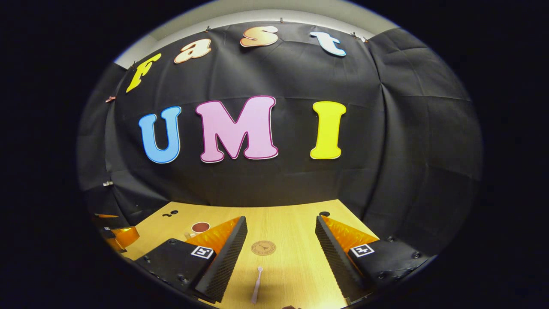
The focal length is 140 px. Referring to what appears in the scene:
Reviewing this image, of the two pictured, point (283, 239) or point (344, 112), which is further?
point (344, 112)

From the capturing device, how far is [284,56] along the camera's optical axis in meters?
0.478

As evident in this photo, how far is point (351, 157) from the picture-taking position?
0.633m

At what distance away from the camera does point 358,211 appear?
70.2cm

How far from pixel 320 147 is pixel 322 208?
0.349 metres

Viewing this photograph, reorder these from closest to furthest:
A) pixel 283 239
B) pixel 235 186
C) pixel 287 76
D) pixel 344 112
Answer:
1. pixel 283 239
2. pixel 287 76
3. pixel 344 112
4. pixel 235 186

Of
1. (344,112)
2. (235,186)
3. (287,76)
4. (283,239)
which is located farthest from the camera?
(235,186)

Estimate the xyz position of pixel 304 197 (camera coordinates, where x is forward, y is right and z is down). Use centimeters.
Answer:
(69.2, 15.4, 23.6)

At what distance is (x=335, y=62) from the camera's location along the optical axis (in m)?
0.494

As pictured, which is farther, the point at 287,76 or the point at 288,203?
the point at 288,203

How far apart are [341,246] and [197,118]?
676 millimetres

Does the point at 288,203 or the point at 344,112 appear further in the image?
the point at 288,203

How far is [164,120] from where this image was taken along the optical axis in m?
0.505

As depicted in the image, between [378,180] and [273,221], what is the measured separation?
24.91 inches

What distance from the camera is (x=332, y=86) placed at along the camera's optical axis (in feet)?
1.751

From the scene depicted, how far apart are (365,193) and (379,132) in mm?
413

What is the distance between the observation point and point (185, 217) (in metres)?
0.551

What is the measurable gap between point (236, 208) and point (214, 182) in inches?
8.10

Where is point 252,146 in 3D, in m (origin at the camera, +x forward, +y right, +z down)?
(0.592, -0.101, -0.056)

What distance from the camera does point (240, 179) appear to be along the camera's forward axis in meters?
0.644

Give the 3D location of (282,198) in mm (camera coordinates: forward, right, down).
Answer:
(689, 33, 239)

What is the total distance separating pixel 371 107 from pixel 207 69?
868mm

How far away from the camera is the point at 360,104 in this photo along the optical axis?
0.562m
